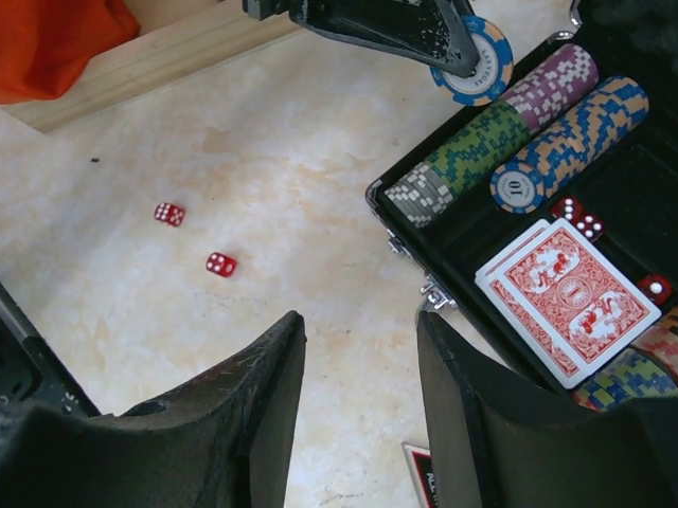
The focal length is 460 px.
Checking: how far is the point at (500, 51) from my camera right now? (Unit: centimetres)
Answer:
19.0 centimetres
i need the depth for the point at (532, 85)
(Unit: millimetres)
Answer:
320 millimetres
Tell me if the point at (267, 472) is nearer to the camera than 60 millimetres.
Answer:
no
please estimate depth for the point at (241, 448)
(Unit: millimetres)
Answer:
77 millimetres
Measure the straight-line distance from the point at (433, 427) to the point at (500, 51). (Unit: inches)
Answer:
6.2 inches
